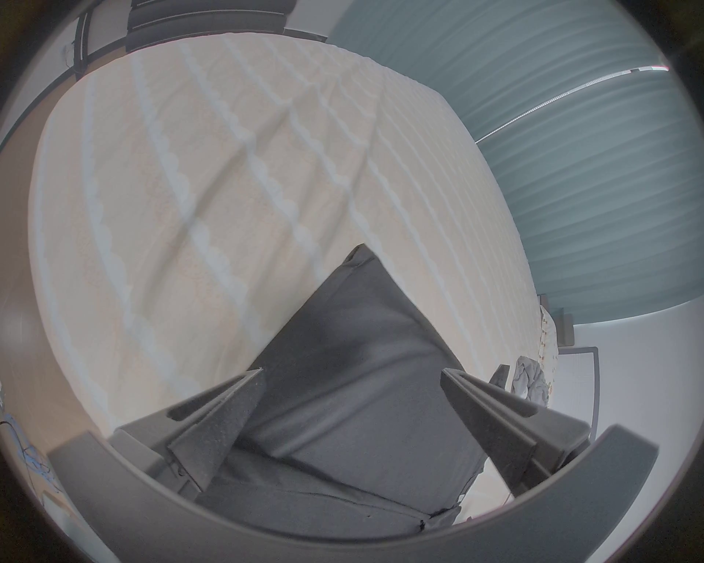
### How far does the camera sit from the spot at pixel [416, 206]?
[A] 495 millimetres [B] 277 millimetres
[B]

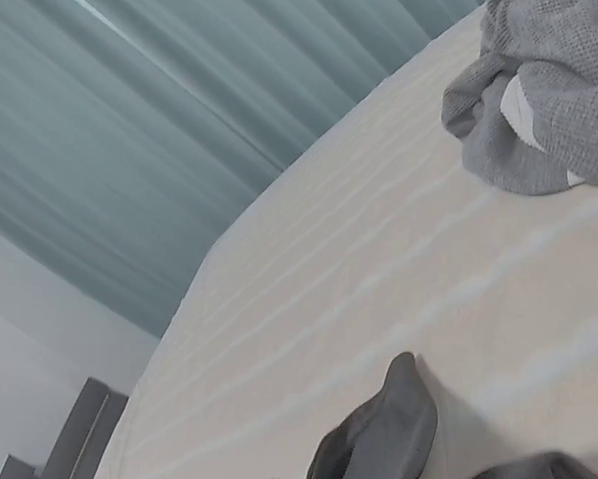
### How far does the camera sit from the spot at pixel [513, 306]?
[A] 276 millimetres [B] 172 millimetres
[B]

